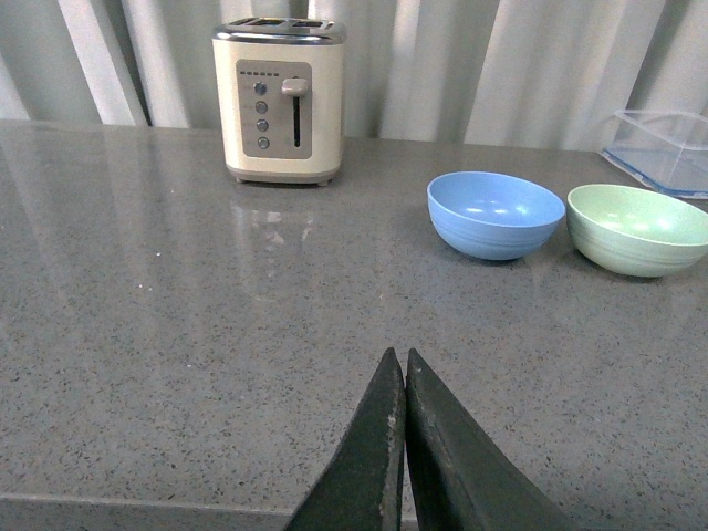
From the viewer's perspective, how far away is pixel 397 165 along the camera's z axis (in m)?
0.682

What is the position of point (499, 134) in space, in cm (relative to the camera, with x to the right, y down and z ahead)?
(26.0, -24.7, 78.6)

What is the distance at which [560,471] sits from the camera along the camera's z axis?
9.62 inches

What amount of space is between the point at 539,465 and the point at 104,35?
2.759 feet

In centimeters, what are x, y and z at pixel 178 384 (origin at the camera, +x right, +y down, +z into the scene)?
(-11.5, 7.3, 28.7)

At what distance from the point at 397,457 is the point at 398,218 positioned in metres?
0.459

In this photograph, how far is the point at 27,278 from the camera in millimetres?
385

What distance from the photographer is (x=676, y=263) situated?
1.248 ft

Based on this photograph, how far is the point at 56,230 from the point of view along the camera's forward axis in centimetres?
46.1

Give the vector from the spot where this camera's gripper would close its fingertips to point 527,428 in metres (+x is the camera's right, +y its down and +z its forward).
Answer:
(0.097, 0.074, 0.166)

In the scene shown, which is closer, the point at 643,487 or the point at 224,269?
the point at 643,487

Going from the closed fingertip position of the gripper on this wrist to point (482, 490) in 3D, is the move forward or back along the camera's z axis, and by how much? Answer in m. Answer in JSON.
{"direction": "back", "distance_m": 0.041}

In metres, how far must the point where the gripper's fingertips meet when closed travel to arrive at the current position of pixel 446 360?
0.227

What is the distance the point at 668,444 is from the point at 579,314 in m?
0.126

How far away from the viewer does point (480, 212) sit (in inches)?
19.18

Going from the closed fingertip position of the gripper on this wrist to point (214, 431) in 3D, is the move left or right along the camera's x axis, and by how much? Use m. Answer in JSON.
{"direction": "left", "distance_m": 0.091}

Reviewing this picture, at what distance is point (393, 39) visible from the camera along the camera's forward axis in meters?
0.704

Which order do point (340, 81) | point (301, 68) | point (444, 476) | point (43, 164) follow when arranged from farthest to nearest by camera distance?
point (43, 164)
point (340, 81)
point (301, 68)
point (444, 476)

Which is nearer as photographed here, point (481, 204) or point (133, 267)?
point (133, 267)

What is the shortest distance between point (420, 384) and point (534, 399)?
0.237 meters

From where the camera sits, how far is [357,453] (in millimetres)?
67

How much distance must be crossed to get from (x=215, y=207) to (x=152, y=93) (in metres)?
0.382

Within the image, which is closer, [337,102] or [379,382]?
[379,382]

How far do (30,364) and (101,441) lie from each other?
0.097m

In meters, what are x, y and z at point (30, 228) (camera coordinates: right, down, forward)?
(-0.343, -0.047, 0.463)

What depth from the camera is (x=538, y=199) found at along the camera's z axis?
0.458 metres

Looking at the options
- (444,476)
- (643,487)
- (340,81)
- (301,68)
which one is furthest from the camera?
(340,81)
